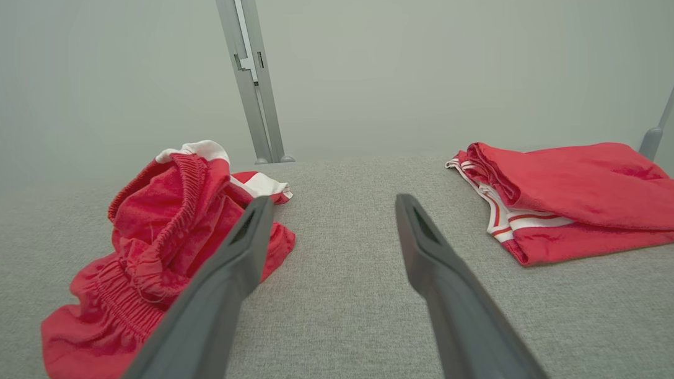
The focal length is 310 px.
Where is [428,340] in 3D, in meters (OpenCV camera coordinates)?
(0.060, 0.100, 0.207)

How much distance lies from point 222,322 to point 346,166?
1.236 ft

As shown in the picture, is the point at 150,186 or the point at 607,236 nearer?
the point at 150,186

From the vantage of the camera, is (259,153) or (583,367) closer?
(583,367)

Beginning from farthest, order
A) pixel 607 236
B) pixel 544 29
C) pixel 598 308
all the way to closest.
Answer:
pixel 544 29 > pixel 607 236 > pixel 598 308

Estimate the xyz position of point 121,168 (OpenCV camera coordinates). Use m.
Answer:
(-0.602, -0.059, 0.814)

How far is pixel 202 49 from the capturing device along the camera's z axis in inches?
26.19

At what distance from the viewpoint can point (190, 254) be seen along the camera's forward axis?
0.213 metres

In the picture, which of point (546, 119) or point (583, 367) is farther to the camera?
point (546, 119)

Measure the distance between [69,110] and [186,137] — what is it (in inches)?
12.22

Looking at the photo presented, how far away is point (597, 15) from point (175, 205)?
87.1 centimetres

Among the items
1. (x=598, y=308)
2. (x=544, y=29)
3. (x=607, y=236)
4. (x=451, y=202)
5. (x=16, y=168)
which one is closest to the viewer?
(x=598, y=308)

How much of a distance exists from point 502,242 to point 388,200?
0.117 meters

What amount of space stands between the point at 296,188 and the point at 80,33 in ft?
2.271

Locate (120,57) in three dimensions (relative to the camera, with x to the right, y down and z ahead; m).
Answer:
(-0.506, -0.309, 0.669)

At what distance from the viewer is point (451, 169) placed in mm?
399

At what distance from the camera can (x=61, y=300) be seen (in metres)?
0.256

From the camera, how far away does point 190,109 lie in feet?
2.409

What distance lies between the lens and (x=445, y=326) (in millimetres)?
69

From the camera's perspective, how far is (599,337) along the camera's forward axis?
0.201 m

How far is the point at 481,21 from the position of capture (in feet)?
2.100

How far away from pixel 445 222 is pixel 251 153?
1.991 ft

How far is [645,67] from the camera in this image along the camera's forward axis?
0.682 meters
